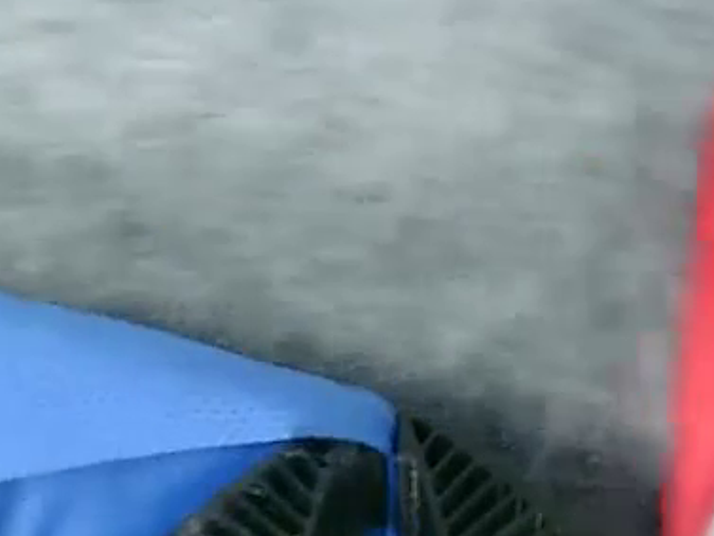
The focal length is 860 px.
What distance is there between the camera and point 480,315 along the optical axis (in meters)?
0.159

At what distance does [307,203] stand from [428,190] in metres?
0.022

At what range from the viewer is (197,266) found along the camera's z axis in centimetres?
16.4

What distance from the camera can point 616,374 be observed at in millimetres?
159

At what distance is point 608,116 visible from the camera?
0.481 feet

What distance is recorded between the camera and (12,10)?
0.156 meters

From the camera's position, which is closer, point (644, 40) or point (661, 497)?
point (644, 40)

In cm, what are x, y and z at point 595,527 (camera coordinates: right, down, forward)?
(4.8, 5.2, 16.8)

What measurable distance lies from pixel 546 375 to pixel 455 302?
2.3 centimetres

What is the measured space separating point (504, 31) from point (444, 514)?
81mm

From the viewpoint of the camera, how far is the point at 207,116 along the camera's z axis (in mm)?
156

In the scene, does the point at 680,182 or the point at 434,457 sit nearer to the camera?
the point at 434,457

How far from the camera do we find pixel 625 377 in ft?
0.520

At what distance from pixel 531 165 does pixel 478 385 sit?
0.043 meters

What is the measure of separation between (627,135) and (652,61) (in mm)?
13

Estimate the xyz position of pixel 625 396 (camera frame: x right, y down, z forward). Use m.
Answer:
(0.051, 0.025, 0.160)

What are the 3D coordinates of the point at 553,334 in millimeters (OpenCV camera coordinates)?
(37, 12, 158)

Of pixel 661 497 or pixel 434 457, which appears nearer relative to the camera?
pixel 434 457

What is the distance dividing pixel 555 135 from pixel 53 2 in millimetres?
88

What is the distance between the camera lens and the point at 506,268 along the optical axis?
0.156m

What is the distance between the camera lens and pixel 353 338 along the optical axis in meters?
0.164
